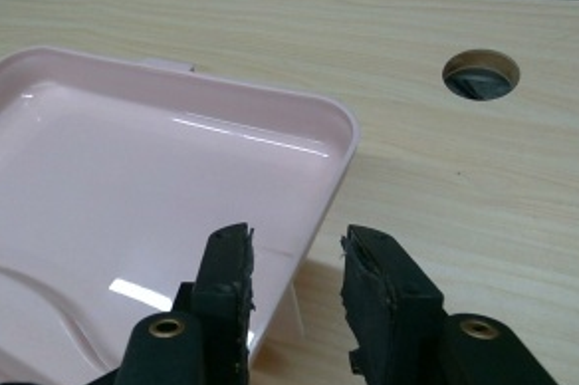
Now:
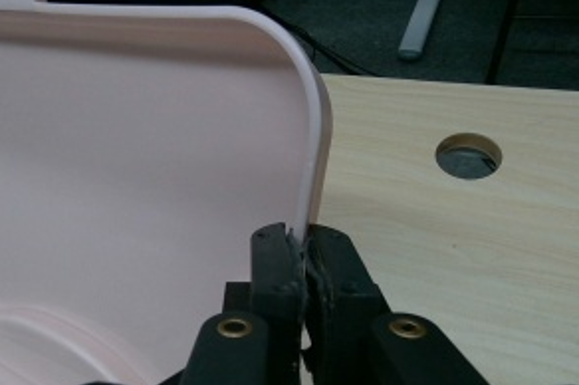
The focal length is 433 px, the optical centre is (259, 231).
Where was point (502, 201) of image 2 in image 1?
[517, 124]
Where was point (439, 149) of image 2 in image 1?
[447, 68]
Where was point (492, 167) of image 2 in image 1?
[507, 87]
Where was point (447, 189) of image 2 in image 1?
[453, 111]
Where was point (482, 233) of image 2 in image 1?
[492, 159]
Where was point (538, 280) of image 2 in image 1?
[553, 211]
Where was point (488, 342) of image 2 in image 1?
[492, 279]
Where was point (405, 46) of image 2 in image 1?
out of view
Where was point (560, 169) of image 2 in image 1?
out of view
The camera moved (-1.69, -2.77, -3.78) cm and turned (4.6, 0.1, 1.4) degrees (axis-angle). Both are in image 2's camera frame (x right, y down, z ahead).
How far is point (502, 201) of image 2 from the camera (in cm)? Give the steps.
Same point in image 1: (517, 124)
Lens distortion: small
Without the rotation = (517, 124) rotated by (-4.6, -0.1, -1.4) degrees = (509, 154)
Shift in y = 154 − 201 = -47 px
Pixels from centre = 154 − 231 = -77 px
Depth = (focal length × move down − pixels from centre × move ahead) ÷ shift = (433 × (-2.77) − (-77) × (-3.78)) ÷ (-47) = (-1199.41 − 291.06) ÷ (-47) = -1490.47 ÷ (-47) = 31.7 cm
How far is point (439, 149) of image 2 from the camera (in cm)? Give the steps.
Same point in image 1: (447, 68)
Lens distortion: small
Without the rotation = (447, 68) rotated by (-4.6, -0.1, -1.4) degrees = (438, 102)
Shift in y = 102 − 149 = -47 px
Pixels from centre = 102 − 231 = -129 px
Depth = (focal length × move down − pixels from centre × move ahead) ÷ shift = (433 × (-2.77) − (-129) × (-3.78)) ÷ (-47) = (-1199.41 − 487.62) ÷ (-47) = -1687.03 ÷ (-47) = 35.9 cm
